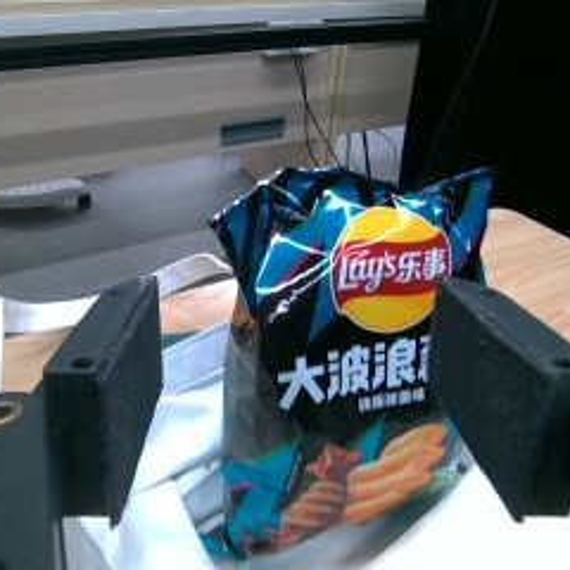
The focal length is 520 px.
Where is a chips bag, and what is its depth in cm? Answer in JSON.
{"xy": [340, 445], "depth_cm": 23.6}
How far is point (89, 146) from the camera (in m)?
1.334
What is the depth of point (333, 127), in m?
1.661
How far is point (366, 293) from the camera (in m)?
0.224
